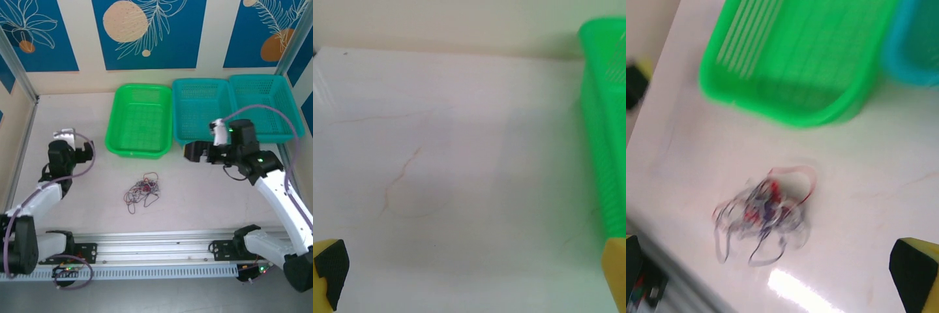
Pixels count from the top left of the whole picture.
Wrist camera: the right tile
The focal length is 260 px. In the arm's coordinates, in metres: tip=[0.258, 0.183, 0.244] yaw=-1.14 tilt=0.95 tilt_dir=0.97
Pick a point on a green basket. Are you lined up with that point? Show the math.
Green basket: pixel (795, 59)
Where the gripper would land if lowered straight down: (889, 241)
Gap right in the picture: about -0.098 m
Gap up in the picture: about 0.272 m
Picture right, in the arm's axes = (cos(yaw), sin(yaw)) = (cos(-1.14), sin(-1.14)) = (0.418, -0.909)
Picture up, in the arm's axes = (-sin(yaw), cos(yaw)) = (0.909, 0.418)
Move = gap right * picture right + gap up * picture up = -0.098 * (0.418, -0.909) + 0.272 * (0.909, 0.418) = (0.206, 0.203) m
Target = tip + move = (0.258, 0.183) + (0.206, 0.203) = (0.464, 0.386) m
Length of the move = sqrt(0.206^2 + 0.203^2) = 0.289 m
Lined up (within 0.02 m)? 0.289 >= 0.02, so no
